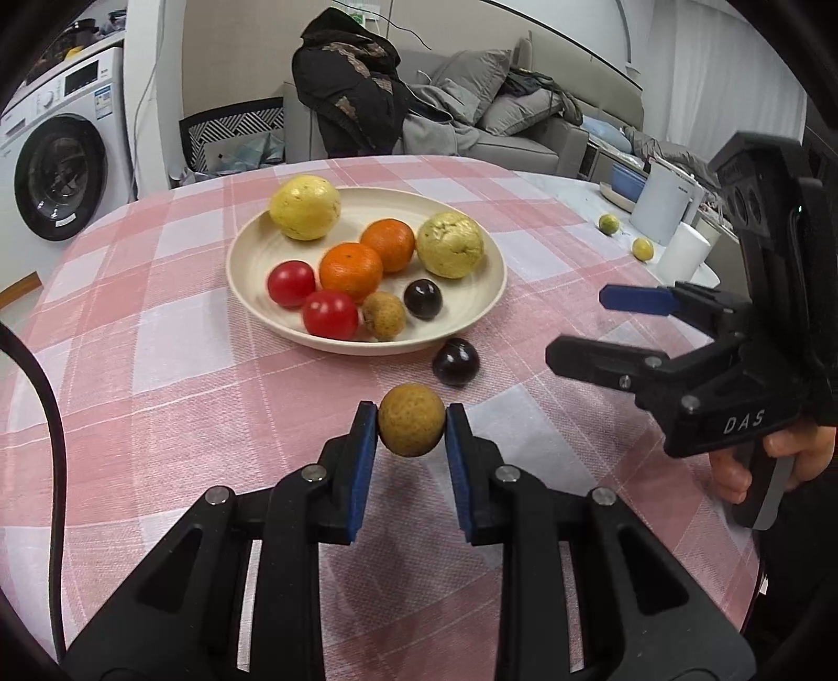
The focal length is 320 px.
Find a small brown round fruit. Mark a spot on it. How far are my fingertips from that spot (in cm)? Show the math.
Where the fingertips would meet: at (410, 412), depth ~ 13.1 cm
Small brown round fruit: at (411, 426), depth ~ 10.7 cm
Ahead = object depth - fingertip depth = 10.7 - 13.1 = -2.4 cm
Right of the fingertips ~ 0.1 cm
Down from the fingertips ~ -0.1 cm
Total distance = sqrt(ahead**2 + right**2 + down**2) = sqrt((-2.4)**2 + 0.1**2 + (-0.1)**2) = 2.4 cm
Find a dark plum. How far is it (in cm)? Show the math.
Pixel: (456, 362)
Edges: (439, 380), (473, 346)
Apparent size = sqrt((473 - 439)**2 + (380 - 346)**2) = 48 px
Actual size ~ 2.5 cm
Depth = focal length * actual size / apparent size = 320 * 2.5 / 48 = 16.7 cm
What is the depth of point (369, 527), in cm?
11.5
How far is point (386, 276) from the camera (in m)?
0.225
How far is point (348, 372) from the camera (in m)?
0.171
